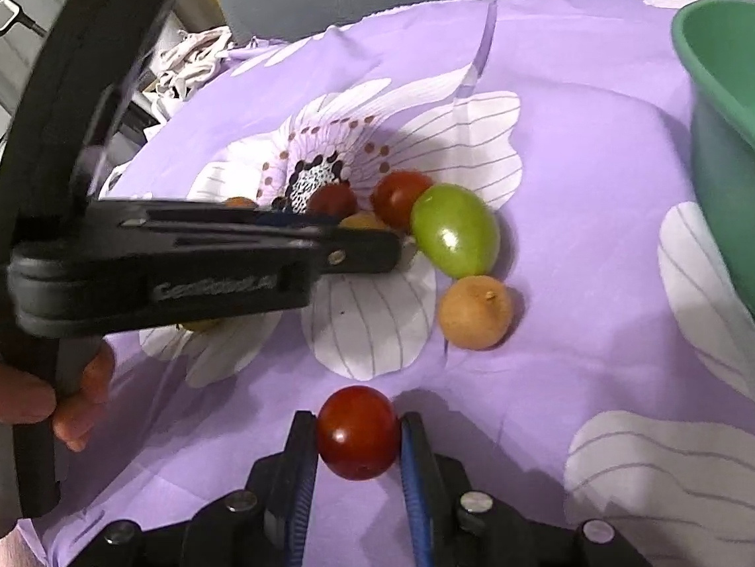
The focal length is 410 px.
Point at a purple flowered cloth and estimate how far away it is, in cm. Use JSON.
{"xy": [636, 402], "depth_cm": 8.7}
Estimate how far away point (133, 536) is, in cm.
6.3
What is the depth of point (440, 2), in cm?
37.3
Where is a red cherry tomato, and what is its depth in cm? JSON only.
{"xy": [357, 426], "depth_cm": 11.0}
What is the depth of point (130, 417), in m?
0.18
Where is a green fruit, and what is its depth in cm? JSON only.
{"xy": [452, 225], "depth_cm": 14.5}
